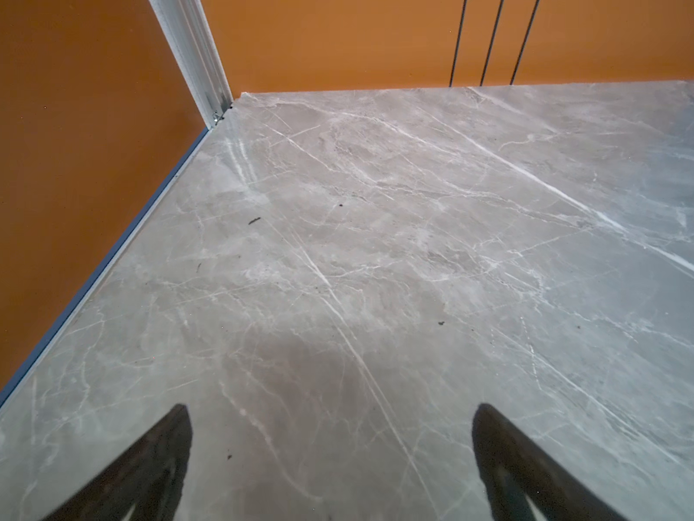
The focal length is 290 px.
the spot at (250, 30) or the spot at (654, 473) farther away: The spot at (250, 30).
the spot at (272, 446) camera range: 0.16m.
the spot at (341, 393) distance from lens: 0.17m.
the spot at (303, 153) camera distance: 0.31m.
